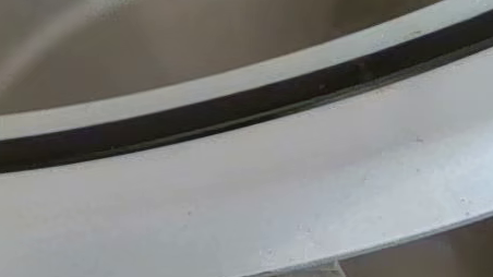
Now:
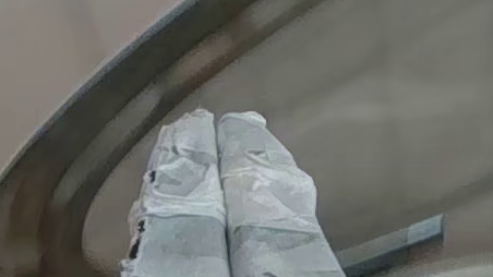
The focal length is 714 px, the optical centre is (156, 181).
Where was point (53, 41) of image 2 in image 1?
out of view
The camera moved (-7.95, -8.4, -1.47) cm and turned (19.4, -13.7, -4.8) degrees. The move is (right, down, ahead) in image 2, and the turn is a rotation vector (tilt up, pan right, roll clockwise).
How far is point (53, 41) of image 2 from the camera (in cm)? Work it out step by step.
Same point in image 1: out of view, so can't triangulate
Depth: about 35.2 cm
